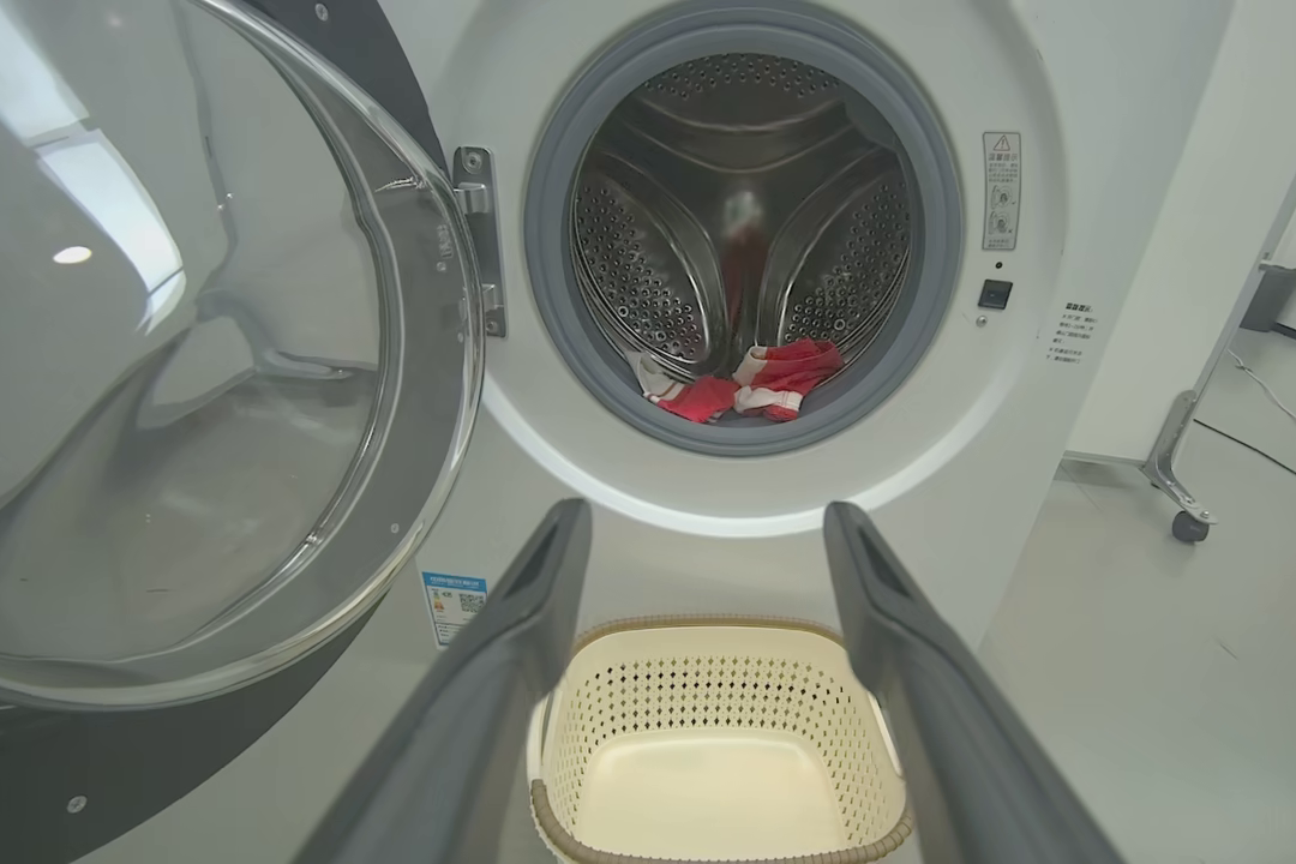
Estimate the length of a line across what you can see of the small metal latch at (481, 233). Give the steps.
Real size: about 13.8 cm
Edges: (468, 146), (497, 336)
Size in the image = sqrt((497 - 468)^2 + (336 - 146)^2) = 192 px
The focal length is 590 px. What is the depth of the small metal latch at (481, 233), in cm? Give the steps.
Depth = focal length * real size / size in the image = 590 * 13.8 / 192 = 42.4 cm
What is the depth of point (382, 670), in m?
0.63
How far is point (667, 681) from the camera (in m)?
0.57
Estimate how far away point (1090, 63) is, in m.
0.35
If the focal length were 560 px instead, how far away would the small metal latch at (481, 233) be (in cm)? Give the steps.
Depth = focal length * real size / size in the image = 560 * 13.8 / 192 = 40.2 cm
